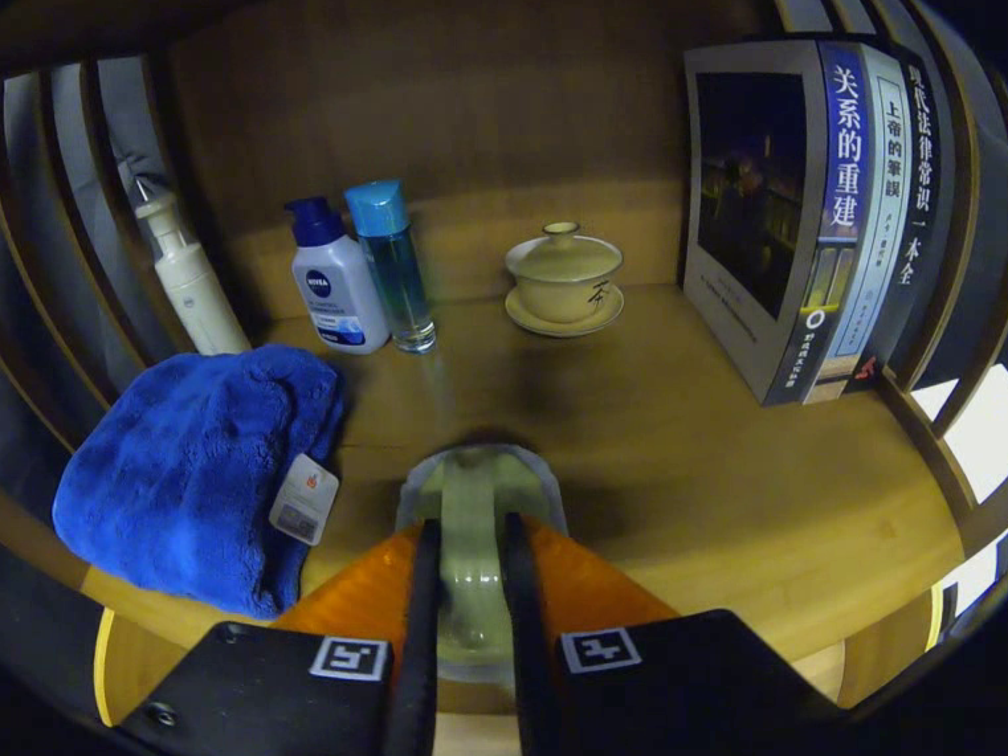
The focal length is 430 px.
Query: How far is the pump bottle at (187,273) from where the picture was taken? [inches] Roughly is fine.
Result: Estimated at 11 in.
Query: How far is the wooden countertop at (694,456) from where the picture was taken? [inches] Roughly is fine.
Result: Estimated at 8 in.
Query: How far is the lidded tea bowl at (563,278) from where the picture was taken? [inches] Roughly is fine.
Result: Estimated at 11 in.
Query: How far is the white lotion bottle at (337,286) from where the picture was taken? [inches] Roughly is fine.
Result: Estimated at 11 in.
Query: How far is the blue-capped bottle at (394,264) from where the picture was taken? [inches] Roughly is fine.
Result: Estimated at 11 in.
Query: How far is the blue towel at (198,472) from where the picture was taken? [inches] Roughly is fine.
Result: Estimated at 6 in.
